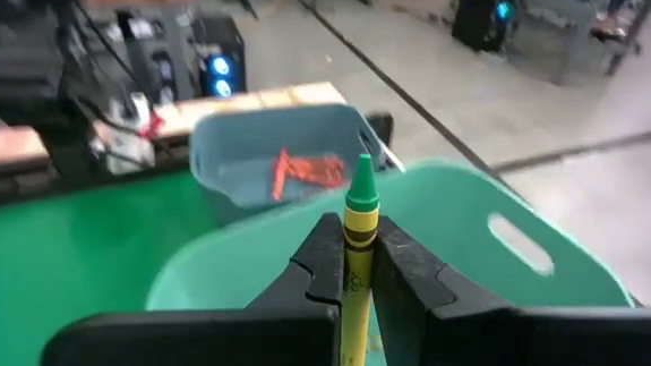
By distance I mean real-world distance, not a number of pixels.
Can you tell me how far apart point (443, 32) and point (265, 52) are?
1753 millimetres

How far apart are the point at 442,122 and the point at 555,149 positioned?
638 millimetres

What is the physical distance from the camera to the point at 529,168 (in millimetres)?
1909

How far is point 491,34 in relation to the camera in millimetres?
2996

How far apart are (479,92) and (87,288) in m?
2.635

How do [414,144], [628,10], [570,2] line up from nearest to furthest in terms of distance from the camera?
1. [414,144]
2. [570,2]
3. [628,10]

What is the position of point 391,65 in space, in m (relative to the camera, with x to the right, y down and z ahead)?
(0.511, -0.916, 2.829)

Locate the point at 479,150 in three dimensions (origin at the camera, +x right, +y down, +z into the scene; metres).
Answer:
(0.840, -0.180, 1.988)

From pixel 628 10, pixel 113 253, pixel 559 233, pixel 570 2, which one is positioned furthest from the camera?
pixel 628 10

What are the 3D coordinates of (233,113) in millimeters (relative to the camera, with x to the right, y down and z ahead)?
(-112, -85, 451)

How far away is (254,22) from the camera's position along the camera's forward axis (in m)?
3.483

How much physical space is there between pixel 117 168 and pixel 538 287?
18.59 inches

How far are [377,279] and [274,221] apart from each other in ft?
0.611

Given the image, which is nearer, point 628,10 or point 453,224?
point 453,224

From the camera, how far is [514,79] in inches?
107.08

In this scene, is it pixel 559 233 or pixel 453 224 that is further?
pixel 453 224

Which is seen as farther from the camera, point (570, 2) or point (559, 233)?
point (570, 2)

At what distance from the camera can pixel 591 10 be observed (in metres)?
2.490

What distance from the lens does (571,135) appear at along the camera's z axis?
215.6 centimetres

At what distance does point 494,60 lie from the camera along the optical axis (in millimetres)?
2997

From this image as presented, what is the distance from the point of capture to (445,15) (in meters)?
3.637

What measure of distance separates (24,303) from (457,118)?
7.368ft

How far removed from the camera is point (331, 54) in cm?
294.3
